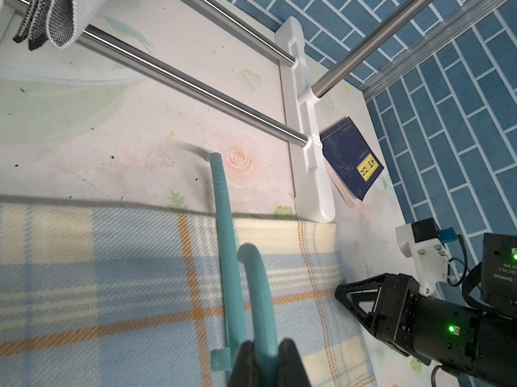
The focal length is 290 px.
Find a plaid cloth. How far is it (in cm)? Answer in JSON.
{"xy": [40, 311], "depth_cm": 17.7}
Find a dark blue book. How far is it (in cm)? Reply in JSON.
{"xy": [349, 156], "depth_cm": 54.8}
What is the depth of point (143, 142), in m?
0.287
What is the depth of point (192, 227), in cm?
26.7
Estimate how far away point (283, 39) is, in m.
0.532
